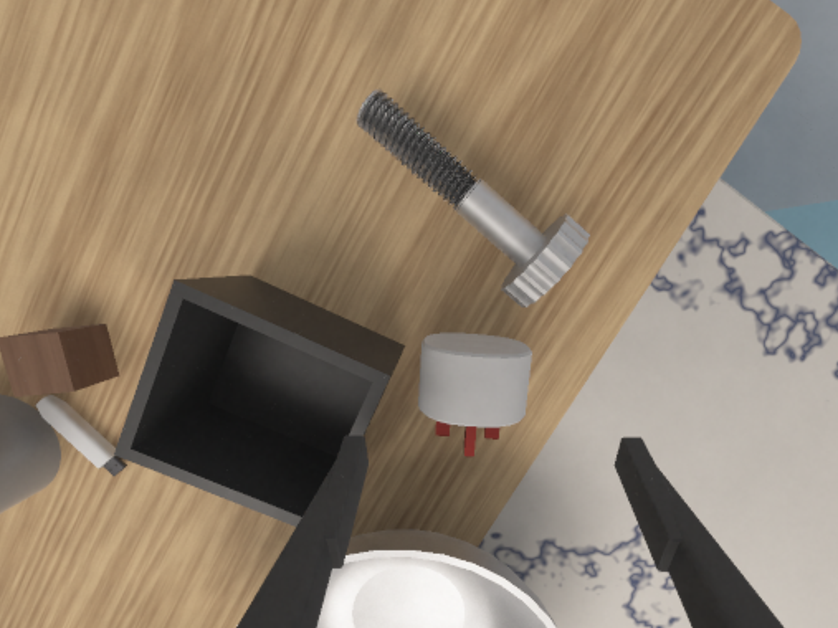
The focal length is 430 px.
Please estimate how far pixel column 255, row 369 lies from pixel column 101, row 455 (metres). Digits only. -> 0.083
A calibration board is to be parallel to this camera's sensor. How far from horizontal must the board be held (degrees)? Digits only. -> 8
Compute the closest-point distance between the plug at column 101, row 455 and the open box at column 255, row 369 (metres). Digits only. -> 0.046
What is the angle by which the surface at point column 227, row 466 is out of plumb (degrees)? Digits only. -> 0
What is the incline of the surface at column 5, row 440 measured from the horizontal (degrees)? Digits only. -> 90
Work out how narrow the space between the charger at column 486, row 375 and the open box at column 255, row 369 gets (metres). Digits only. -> 0.009
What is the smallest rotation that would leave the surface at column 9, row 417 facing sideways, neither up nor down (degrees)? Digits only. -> 0
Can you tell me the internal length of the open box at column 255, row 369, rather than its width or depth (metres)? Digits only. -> 0.066
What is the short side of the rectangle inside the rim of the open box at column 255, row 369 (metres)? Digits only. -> 0.057
